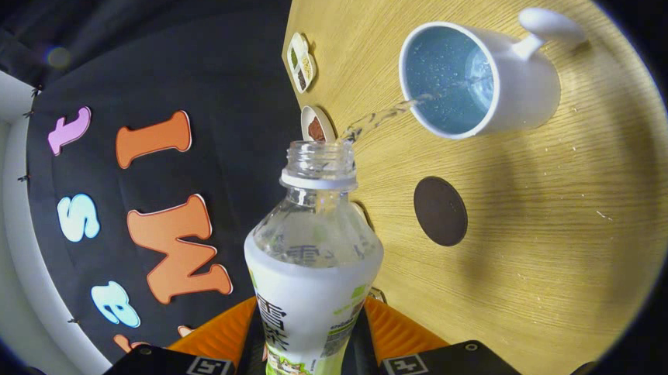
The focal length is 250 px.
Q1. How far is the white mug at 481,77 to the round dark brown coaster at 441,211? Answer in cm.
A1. 21.8cm.

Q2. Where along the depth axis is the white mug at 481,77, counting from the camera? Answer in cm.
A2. 20.1cm.

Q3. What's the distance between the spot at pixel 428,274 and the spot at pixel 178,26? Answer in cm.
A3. 132.7cm.

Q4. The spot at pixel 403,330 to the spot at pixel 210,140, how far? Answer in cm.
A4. 82.3cm.

